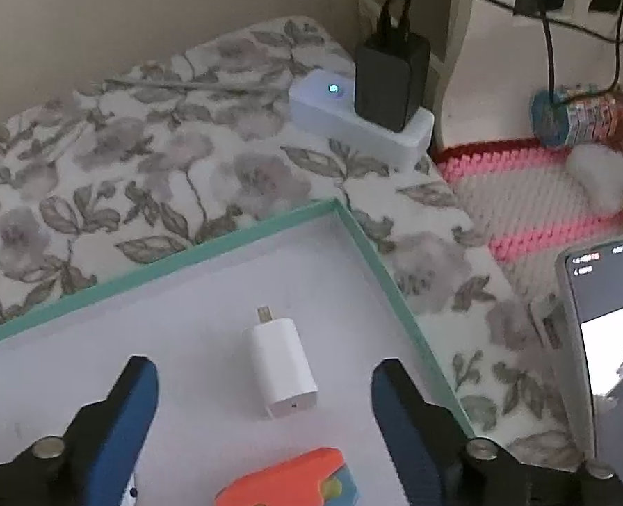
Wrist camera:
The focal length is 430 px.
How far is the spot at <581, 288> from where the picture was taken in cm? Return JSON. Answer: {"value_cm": 20.3}
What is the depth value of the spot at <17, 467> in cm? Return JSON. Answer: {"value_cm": 5.9}
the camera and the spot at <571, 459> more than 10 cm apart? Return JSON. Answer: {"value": true}
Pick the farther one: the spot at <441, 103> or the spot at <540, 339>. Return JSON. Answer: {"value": "spot at <441, 103>"}
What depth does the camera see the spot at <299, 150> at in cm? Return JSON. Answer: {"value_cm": 33.8}
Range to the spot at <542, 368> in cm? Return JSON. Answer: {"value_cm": 23.7}
